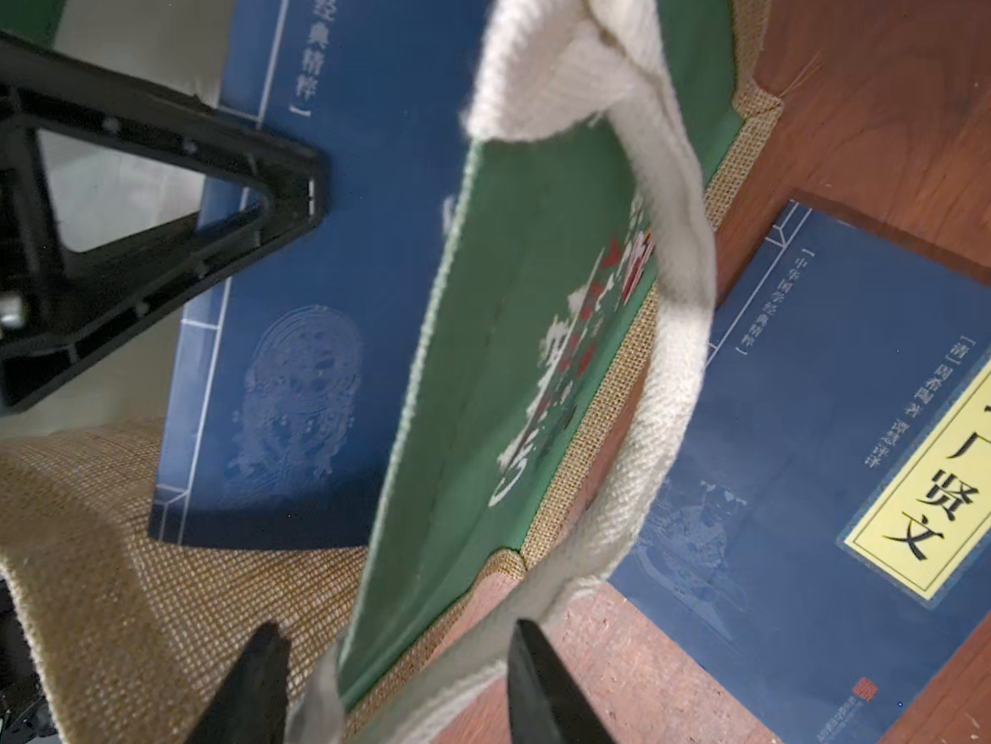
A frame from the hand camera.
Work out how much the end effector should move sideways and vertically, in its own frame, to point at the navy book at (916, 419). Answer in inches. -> Shift 8.0 in right and 1.7 in down.
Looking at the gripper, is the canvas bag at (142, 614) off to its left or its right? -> Left, no doubt.
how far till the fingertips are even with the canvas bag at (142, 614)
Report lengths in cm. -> Roughly 5.1 cm ahead of the tips.
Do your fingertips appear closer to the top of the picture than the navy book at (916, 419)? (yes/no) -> No.
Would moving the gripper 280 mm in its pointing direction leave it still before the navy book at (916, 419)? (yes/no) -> No
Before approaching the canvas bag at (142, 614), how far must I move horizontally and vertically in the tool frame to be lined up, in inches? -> Move 3.1 in left and 2.1 in down.
